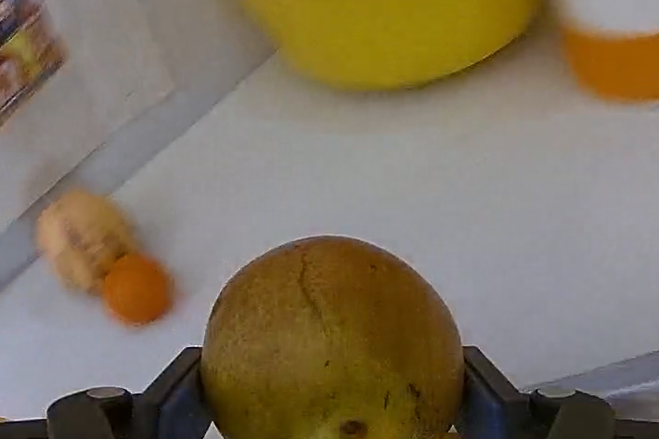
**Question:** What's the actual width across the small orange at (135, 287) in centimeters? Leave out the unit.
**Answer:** 3.4

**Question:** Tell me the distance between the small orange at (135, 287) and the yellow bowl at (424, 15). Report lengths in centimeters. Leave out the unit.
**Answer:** 18.9

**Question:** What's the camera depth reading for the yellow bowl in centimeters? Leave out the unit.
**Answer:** 33.1

